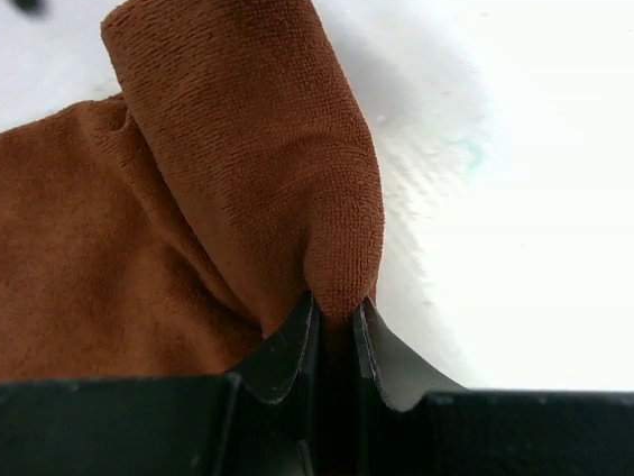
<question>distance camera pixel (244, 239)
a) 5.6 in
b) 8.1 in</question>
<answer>a</answer>
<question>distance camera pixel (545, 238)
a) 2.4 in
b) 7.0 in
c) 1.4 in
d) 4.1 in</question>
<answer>b</answer>
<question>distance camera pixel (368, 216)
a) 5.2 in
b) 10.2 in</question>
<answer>a</answer>
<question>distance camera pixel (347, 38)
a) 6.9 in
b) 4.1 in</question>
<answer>a</answer>
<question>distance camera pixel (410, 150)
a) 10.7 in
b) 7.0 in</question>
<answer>b</answer>
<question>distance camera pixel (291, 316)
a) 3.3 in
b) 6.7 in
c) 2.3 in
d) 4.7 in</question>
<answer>d</answer>
